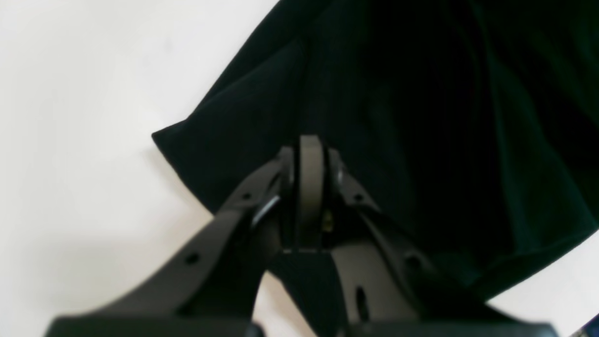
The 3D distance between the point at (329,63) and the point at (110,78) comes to nineteen centimetres.
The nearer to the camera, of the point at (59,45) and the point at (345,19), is the point at (345,19).
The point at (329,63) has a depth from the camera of nineteen centimetres.
